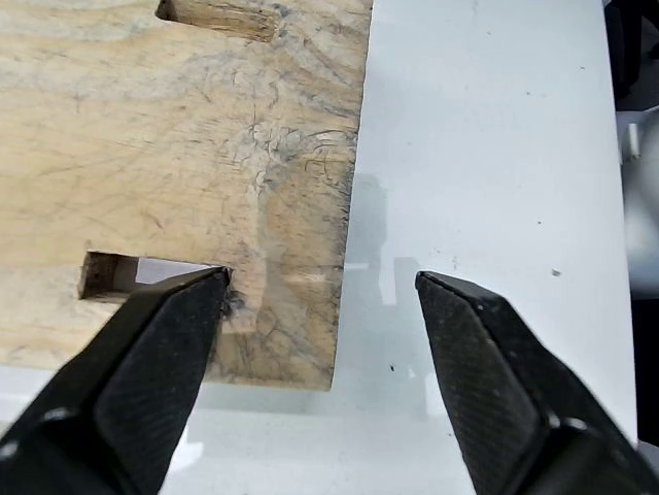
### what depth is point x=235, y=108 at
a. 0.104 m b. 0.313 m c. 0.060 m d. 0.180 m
a

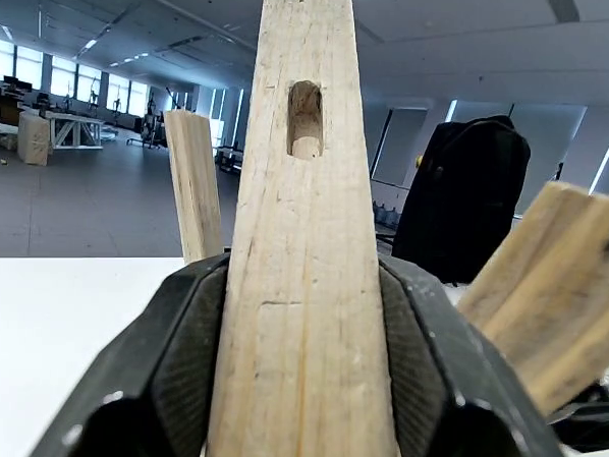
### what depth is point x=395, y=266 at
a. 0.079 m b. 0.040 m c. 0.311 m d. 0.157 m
a

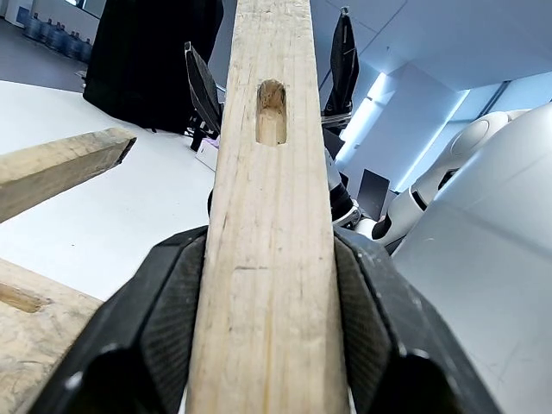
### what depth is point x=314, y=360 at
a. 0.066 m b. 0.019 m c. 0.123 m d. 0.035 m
a

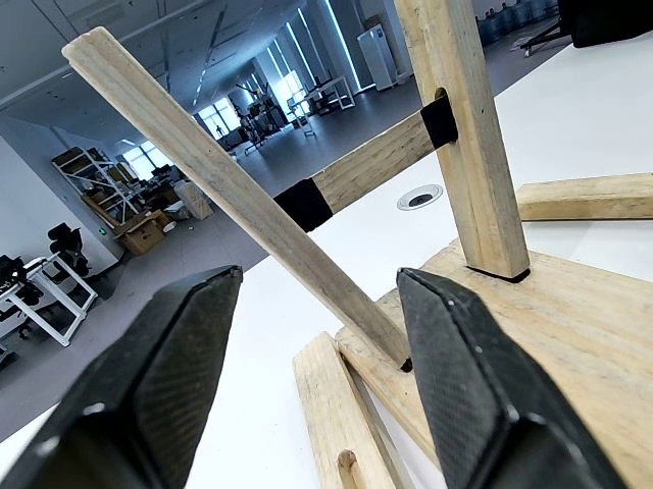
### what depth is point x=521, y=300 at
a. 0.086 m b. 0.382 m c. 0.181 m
c

